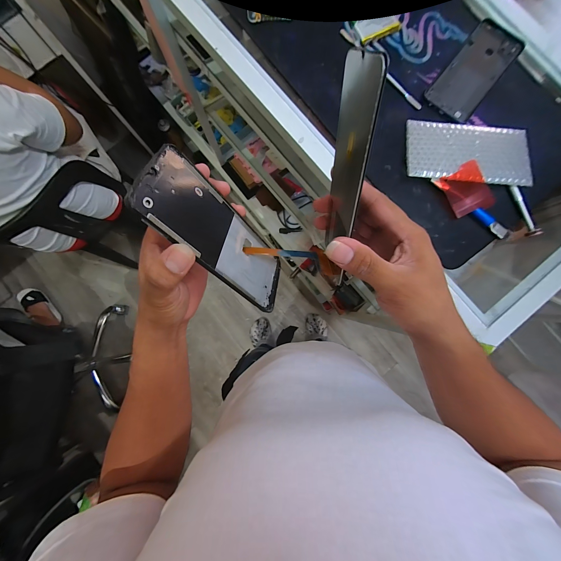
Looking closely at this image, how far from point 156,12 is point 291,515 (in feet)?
2.858

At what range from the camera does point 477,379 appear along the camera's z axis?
0.238 meters

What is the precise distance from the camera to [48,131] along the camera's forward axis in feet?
2.066

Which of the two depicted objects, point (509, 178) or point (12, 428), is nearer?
point (509, 178)

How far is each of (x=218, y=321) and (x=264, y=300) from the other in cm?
117.0

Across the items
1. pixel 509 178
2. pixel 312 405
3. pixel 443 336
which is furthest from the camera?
pixel 509 178

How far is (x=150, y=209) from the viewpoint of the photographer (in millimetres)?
167

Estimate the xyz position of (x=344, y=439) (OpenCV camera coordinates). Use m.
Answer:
(0.050, 0.124, 0.193)

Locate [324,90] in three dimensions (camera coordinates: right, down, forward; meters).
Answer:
(0.065, -0.280, 0.363)

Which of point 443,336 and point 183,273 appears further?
point 443,336

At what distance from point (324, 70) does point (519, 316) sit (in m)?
0.440

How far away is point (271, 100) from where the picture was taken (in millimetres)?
367

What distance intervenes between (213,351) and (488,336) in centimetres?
127.0

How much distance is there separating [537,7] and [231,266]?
2.247 metres

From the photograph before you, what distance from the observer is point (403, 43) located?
0.364 m

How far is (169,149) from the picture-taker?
0.619ft

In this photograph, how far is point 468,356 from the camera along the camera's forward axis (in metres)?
0.232

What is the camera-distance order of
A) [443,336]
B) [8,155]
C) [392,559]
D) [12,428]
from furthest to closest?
1. [12,428]
2. [8,155]
3. [443,336]
4. [392,559]

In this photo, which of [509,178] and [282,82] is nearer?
[509,178]

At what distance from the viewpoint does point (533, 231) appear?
32.9 centimetres

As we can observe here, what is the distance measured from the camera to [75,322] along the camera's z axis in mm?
1390

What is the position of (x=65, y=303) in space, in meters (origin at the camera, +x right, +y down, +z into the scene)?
(-1.214, 0.128, 1.395)

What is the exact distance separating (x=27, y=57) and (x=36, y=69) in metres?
0.032
